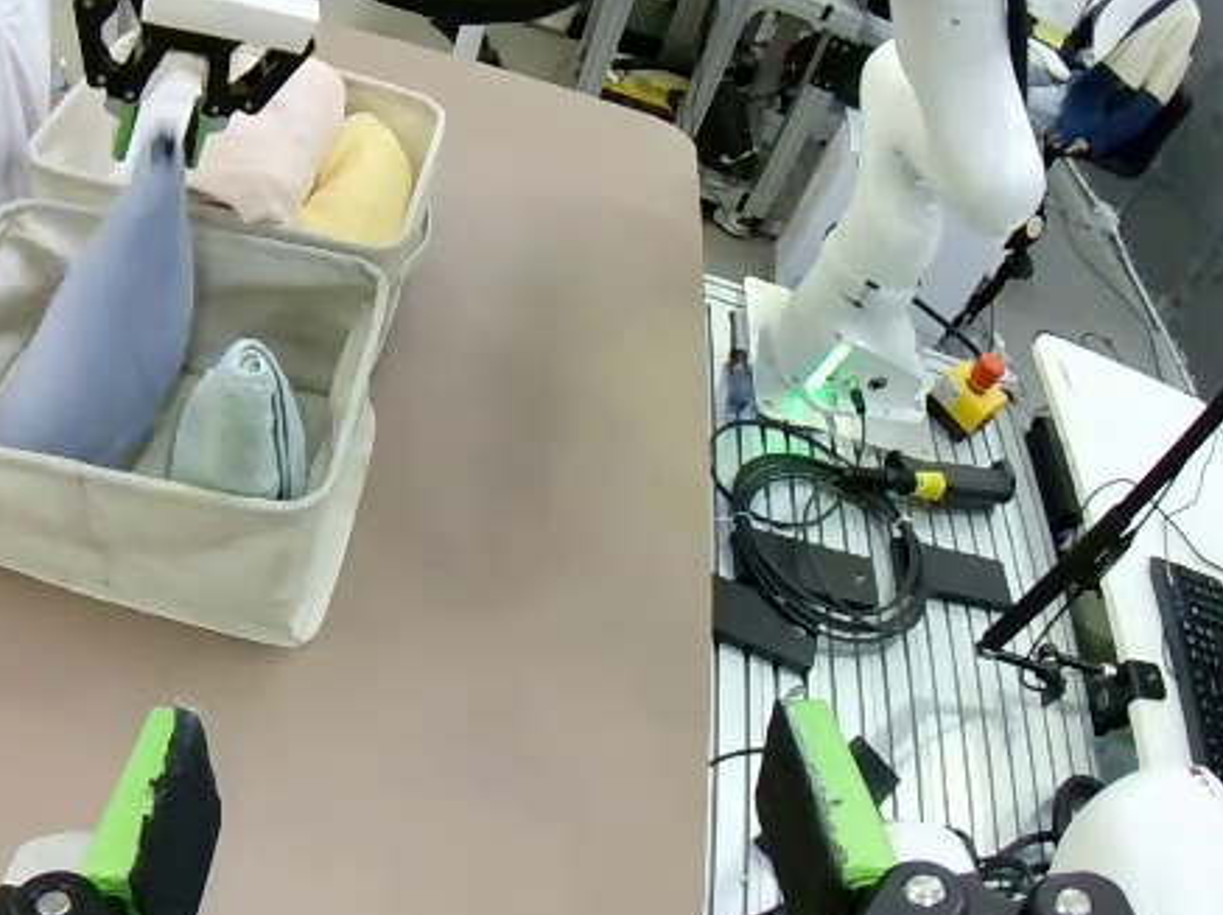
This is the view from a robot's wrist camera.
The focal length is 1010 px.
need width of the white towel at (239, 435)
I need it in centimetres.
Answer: I'd put it at 6.2 centimetres.
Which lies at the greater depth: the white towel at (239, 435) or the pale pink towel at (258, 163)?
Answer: The pale pink towel is farther.
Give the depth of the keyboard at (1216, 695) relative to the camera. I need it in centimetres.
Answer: Somewhere near 85.3 centimetres.
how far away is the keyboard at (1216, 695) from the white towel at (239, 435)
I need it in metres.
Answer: It's about 1.023 metres.
